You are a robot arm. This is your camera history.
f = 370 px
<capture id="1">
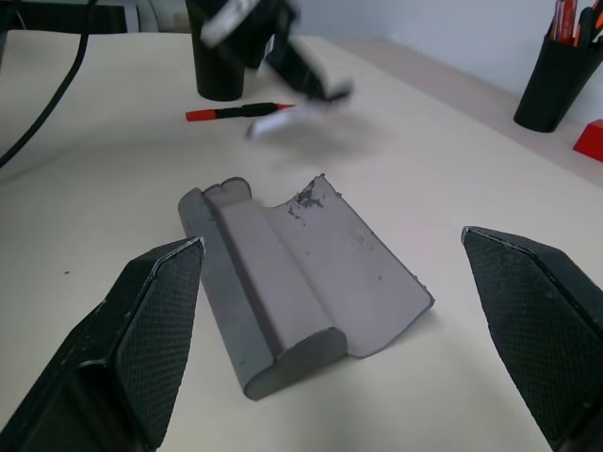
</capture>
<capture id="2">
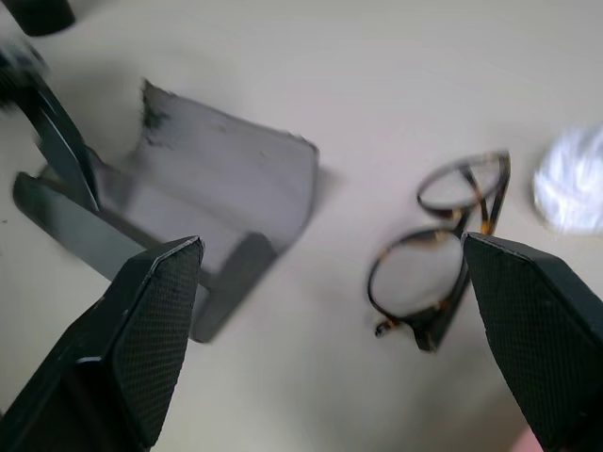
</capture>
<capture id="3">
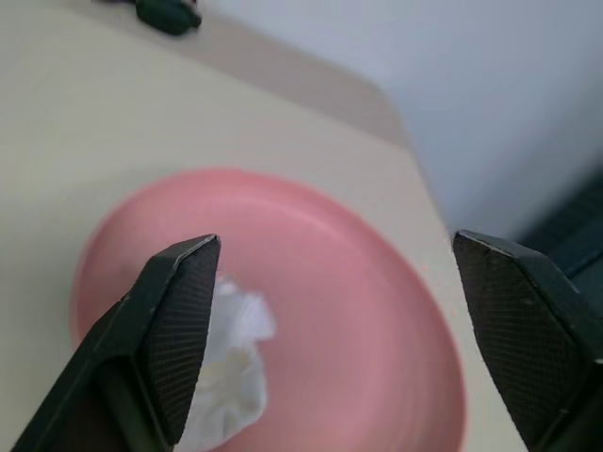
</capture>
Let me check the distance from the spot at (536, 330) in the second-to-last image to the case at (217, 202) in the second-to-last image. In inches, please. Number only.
7.6
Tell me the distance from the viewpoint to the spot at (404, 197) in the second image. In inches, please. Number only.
9.1
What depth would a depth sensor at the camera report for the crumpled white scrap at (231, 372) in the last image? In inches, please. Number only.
6.6
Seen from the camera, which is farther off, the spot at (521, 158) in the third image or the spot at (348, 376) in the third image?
spot at (521, 158) in the third image
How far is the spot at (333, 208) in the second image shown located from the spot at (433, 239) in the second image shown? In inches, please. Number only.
2.4
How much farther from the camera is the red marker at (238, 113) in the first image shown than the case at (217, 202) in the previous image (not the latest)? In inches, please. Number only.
8.6
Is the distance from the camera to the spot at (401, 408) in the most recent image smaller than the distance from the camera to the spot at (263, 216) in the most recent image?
yep
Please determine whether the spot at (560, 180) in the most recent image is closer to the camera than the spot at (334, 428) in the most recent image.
nope
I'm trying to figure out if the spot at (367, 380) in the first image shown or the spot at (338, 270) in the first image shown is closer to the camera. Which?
spot at (367, 380) in the first image shown
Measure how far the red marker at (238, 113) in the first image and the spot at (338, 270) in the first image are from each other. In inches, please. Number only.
10.7
